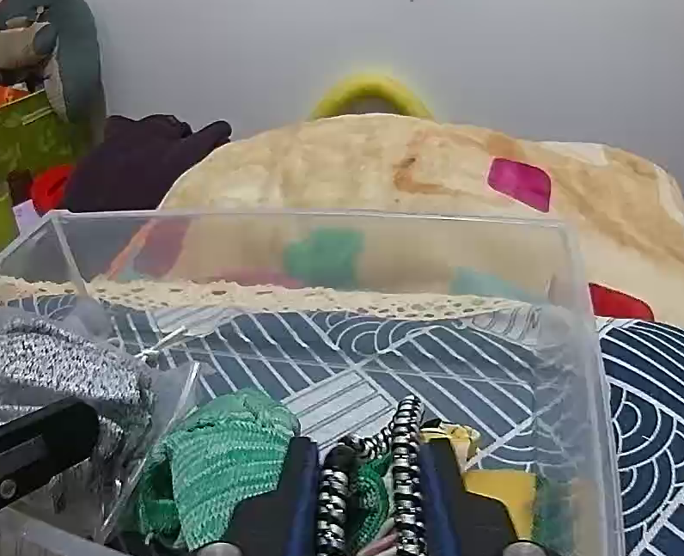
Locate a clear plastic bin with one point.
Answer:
(586,360)

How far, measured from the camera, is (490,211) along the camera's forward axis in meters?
0.591

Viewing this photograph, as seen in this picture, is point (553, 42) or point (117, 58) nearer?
point (553, 42)

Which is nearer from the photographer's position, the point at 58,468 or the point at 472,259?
the point at 58,468

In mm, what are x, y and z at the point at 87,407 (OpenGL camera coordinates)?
(-71, -34, -132)

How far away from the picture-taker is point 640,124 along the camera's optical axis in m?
1.284

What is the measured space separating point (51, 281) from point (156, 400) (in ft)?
0.406

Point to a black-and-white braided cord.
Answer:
[409, 445]

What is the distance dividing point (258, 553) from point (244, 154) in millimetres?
716

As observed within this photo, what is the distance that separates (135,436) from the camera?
0.161 m

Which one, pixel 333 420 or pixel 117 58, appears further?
pixel 117 58

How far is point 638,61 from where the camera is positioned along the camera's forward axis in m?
1.195

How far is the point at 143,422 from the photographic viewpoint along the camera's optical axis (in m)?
0.164

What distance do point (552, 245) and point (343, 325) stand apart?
0.378 ft

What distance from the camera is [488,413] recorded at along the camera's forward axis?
0.210 meters

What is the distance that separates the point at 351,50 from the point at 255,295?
4.273 ft

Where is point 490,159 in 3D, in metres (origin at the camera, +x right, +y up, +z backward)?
(0.196, 0.162, -0.684)

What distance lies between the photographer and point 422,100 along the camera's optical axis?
1.427 metres

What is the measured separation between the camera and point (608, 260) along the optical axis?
54.9 centimetres
